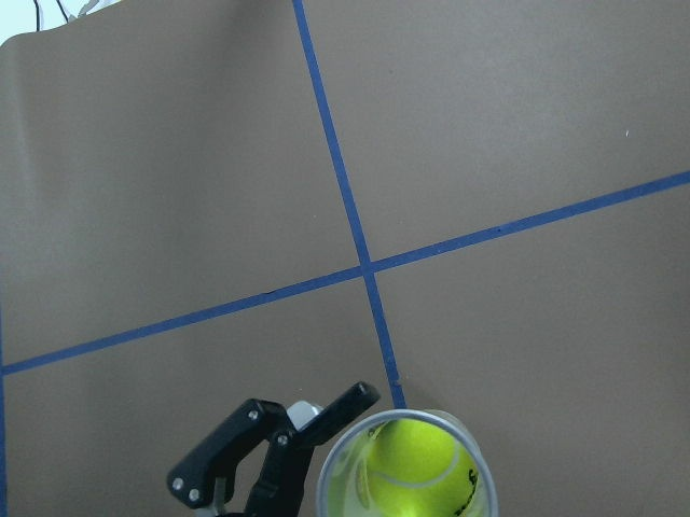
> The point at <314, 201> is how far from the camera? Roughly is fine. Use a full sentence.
The point at <314, 201> is at a depth of 481 millimetres.
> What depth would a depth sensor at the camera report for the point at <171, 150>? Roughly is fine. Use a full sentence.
The point at <171, 150> lies at roughly 531 millimetres from the camera.
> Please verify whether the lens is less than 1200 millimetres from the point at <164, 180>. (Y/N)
Y
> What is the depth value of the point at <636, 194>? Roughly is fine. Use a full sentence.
The distance from the camera to the point at <636, 194> is 417 millimetres.
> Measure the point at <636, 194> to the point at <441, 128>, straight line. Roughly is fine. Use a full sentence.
The distance of the point at <636, 194> from the point at <441, 128> is about 176 millimetres.
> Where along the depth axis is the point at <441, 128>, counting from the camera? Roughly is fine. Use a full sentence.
The depth of the point at <441, 128> is 469 millimetres.
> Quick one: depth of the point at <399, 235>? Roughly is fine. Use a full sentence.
Measured from the camera, the point at <399, 235> is 455 millimetres away.
